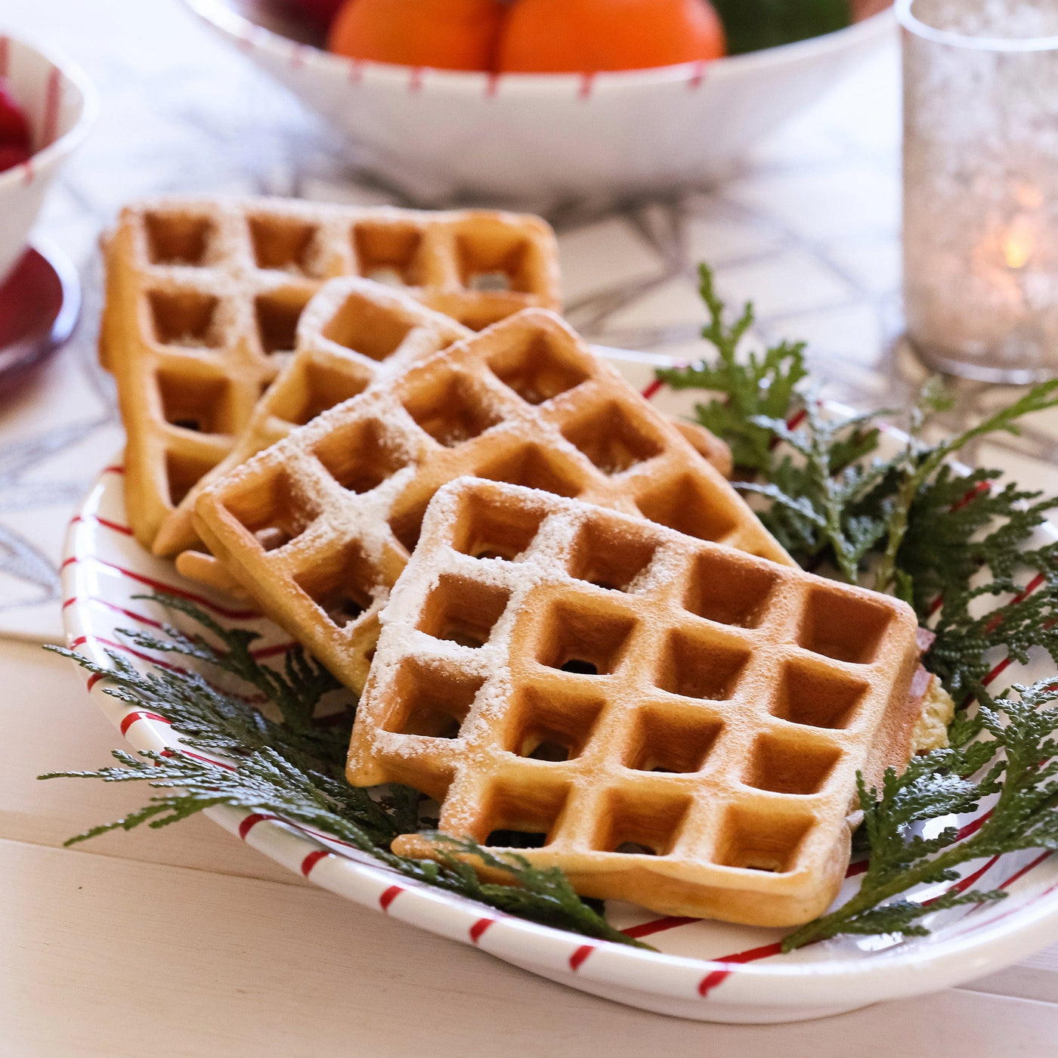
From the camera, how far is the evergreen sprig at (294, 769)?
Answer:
401 mm
